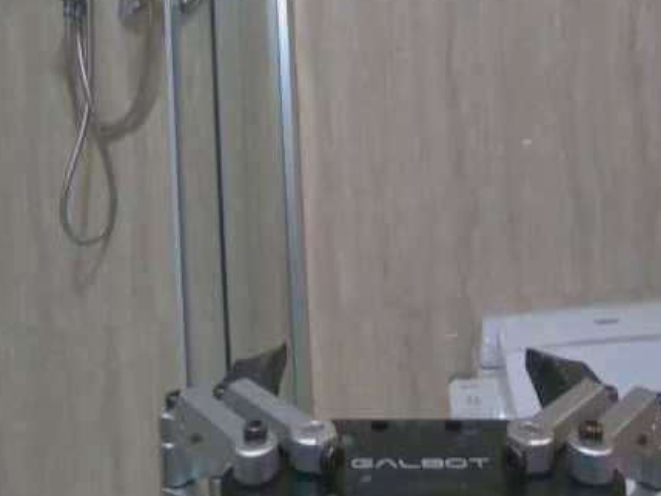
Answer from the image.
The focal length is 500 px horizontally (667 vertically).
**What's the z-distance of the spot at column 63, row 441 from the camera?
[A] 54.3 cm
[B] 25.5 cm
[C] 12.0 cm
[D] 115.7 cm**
[D]

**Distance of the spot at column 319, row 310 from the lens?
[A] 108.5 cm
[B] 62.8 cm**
[A]

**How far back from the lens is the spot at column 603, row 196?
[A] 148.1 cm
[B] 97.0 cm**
[B]

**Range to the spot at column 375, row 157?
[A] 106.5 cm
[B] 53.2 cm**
[A]

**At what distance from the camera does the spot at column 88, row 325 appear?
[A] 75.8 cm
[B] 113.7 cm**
[B]

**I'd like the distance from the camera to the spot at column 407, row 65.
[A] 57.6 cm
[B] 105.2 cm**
[B]

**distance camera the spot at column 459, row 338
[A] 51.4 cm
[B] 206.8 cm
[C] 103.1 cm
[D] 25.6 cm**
[C]

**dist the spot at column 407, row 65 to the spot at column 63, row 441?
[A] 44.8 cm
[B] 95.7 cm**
[B]

